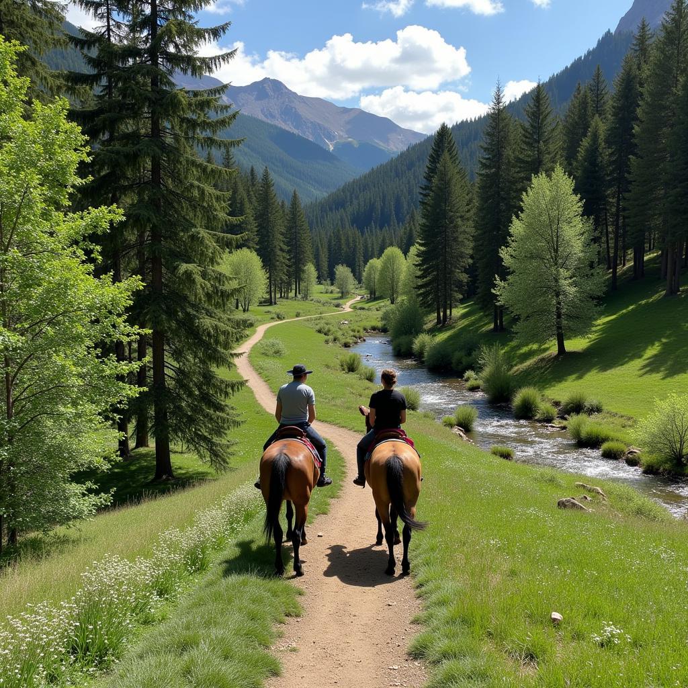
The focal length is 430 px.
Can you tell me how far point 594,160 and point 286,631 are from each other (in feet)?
192

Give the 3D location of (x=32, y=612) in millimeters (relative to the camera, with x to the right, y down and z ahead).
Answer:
(-4242, 3657, 5863)

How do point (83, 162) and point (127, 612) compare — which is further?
point (83, 162)

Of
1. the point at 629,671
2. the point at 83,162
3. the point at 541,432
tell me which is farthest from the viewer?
the point at 541,432

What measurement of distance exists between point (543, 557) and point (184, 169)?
16.7 metres

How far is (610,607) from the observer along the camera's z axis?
576 cm

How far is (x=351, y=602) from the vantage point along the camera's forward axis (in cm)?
720

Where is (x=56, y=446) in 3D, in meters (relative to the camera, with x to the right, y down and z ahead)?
(-7.36, 2.62, 11.01)

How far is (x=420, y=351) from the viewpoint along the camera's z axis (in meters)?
49.7

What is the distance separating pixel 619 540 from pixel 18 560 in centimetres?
1375

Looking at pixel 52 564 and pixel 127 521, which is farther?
pixel 127 521

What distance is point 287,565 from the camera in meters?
8.31

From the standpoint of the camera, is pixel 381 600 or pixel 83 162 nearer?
pixel 381 600

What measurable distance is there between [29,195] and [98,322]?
13.4ft

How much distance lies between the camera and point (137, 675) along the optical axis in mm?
4582

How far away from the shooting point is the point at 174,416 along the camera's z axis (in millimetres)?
16516

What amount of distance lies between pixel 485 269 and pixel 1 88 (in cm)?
4675

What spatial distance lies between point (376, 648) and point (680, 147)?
4818cm

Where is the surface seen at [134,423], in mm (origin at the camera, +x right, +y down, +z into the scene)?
(-12684, 4810, 26000)

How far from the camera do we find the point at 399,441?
28.6 feet

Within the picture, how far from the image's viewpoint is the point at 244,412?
2889cm

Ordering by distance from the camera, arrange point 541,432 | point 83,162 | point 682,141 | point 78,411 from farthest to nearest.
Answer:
1. point 682,141
2. point 541,432
3. point 83,162
4. point 78,411

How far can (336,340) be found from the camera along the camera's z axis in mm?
62219
